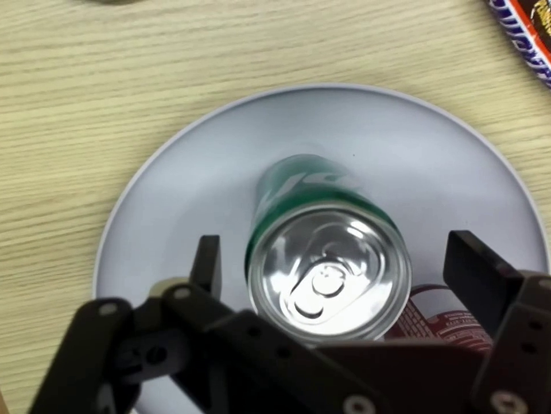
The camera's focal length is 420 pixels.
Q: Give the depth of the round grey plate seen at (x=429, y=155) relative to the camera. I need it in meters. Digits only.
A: 0.233
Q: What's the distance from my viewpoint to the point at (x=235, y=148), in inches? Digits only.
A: 9.0
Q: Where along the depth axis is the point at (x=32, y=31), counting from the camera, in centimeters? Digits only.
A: 21.3
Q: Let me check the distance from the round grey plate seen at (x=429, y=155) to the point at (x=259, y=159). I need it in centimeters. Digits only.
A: 9.3
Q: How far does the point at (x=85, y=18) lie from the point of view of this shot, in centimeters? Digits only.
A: 21.3
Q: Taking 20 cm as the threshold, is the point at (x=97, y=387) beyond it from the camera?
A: no
